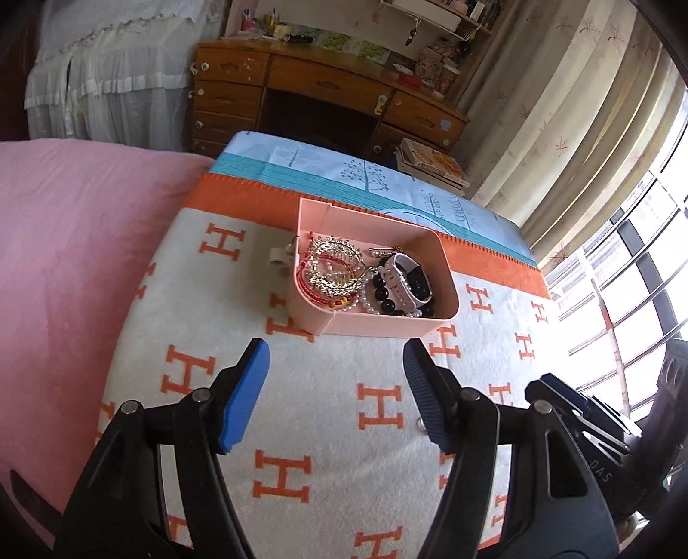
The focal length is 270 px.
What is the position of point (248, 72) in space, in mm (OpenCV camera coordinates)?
(-361, -800, 804)

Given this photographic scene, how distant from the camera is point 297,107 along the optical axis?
1043 mm

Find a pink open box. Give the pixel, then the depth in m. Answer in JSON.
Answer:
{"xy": [378, 324], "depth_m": 0.238}

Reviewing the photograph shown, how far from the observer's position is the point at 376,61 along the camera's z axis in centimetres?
114.0

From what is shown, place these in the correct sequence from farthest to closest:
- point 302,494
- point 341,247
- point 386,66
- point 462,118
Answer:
1. point 386,66
2. point 462,118
3. point 341,247
4. point 302,494

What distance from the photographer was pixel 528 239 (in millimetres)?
562

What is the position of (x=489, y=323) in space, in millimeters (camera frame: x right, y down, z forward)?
(217, 76, 327)

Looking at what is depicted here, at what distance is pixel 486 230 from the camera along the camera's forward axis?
18.67 inches

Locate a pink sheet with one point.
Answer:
(65, 258)

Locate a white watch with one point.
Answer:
[409,275]

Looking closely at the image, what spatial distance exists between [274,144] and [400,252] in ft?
0.94

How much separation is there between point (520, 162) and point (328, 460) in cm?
85.1

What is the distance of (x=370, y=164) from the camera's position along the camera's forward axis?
0.47 metres

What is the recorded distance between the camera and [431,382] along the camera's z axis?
0.276 ft

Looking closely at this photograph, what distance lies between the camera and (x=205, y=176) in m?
0.32

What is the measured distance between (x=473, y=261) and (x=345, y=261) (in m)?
0.24

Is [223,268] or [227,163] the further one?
[227,163]

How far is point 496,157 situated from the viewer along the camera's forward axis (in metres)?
0.77

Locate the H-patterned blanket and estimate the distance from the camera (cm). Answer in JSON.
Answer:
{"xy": [344, 430], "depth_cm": 20.2}

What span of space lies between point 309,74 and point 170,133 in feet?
2.39

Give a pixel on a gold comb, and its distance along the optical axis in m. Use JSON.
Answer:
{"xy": [331, 267], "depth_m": 0.292}

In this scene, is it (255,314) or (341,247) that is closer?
(255,314)
